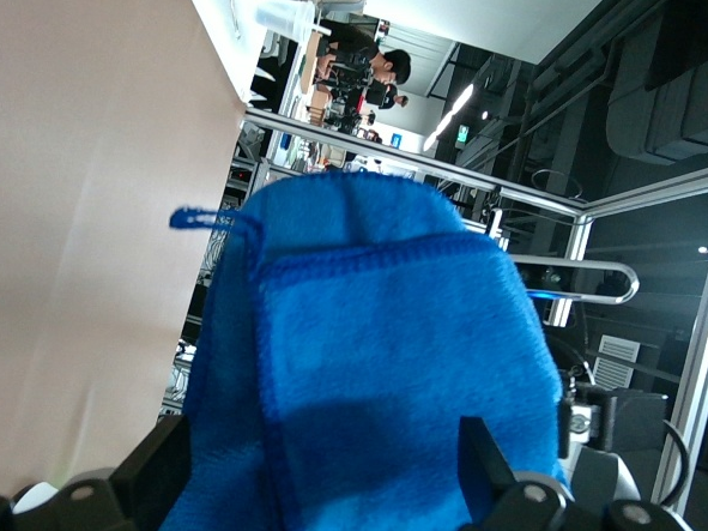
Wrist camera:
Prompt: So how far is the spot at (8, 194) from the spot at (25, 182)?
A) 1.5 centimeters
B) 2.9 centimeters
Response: B

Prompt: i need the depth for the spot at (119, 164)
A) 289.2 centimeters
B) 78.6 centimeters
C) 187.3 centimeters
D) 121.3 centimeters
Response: B

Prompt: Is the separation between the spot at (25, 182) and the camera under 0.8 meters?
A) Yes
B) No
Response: A

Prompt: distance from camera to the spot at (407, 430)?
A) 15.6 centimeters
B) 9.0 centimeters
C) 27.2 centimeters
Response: A

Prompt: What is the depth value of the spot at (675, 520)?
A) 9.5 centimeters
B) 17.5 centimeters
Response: A

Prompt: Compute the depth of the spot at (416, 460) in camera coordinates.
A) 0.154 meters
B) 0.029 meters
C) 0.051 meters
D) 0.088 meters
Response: A

